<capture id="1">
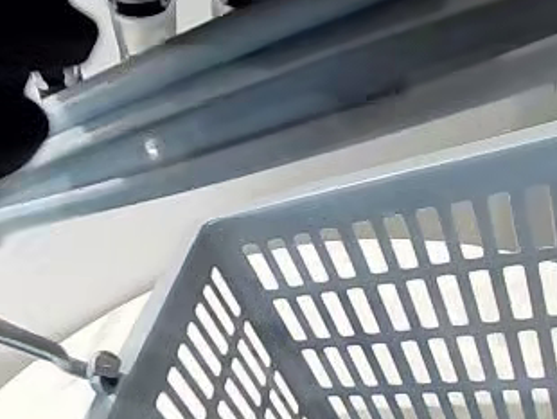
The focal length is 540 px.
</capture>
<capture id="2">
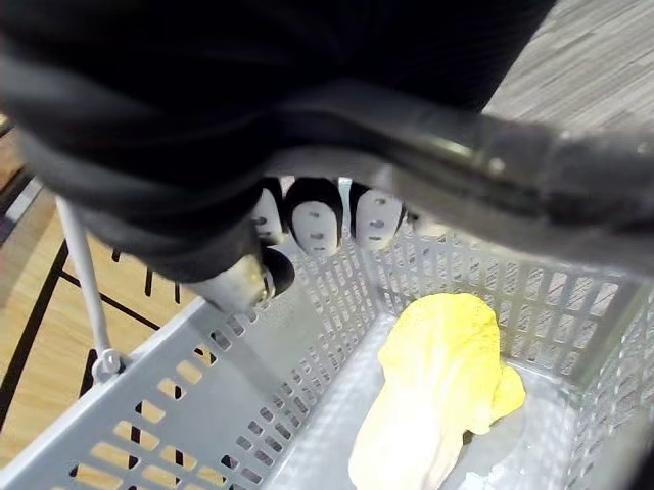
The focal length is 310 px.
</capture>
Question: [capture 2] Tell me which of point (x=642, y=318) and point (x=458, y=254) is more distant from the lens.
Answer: point (x=458, y=254)

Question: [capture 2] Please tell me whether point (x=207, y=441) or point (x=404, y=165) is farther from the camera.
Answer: point (x=207, y=441)

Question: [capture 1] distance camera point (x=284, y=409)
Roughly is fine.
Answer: 34 cm

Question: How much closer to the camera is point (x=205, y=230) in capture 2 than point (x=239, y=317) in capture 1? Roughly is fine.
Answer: 23 cm

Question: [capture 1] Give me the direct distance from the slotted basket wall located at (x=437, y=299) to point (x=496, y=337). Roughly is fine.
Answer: 10 cm

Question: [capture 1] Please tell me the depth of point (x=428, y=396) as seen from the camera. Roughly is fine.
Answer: 35 cm

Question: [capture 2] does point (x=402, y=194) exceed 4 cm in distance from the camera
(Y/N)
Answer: Y

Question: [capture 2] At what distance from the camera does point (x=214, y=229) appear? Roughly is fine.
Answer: 7 cm

